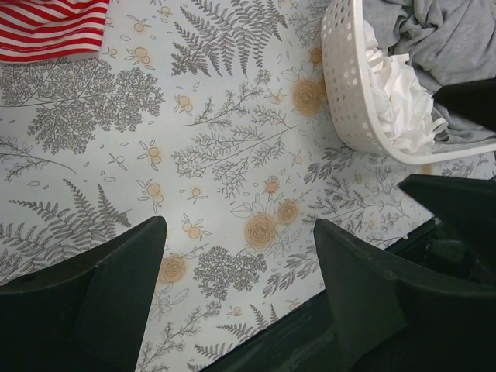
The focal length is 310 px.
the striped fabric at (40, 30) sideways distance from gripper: 16.8 cm to the left
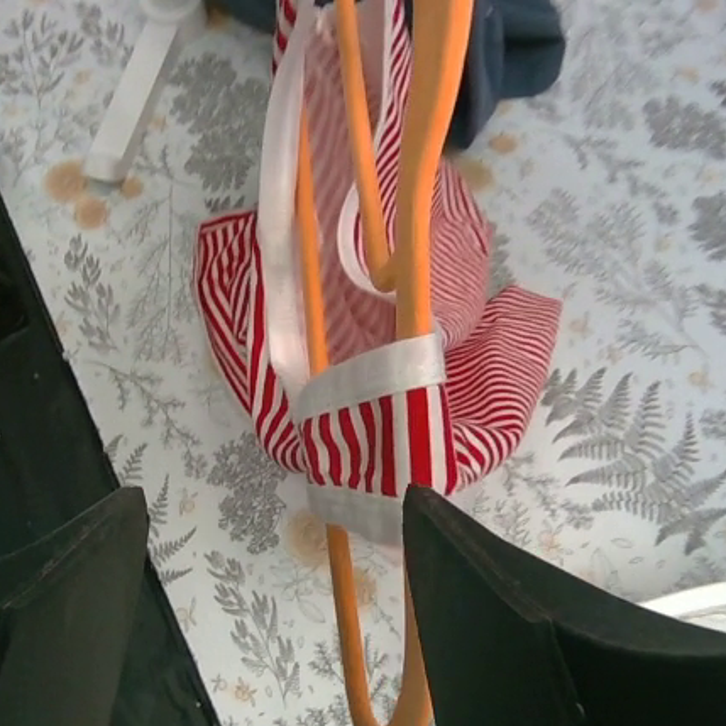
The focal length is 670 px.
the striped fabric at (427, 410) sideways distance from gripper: 3.8 cm to the right
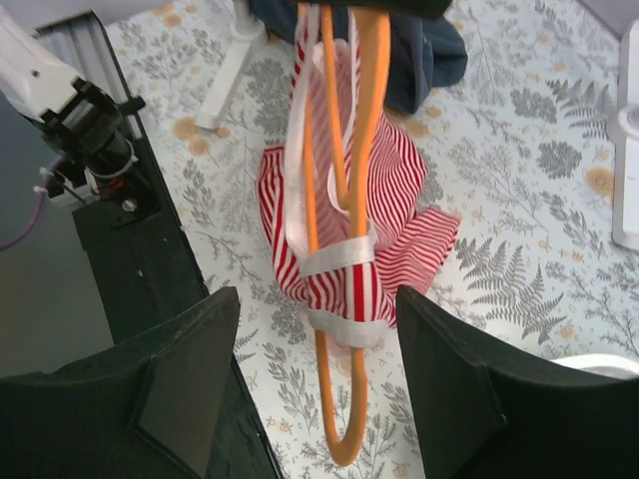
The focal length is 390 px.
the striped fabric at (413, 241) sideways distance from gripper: 11.1 cm to the right
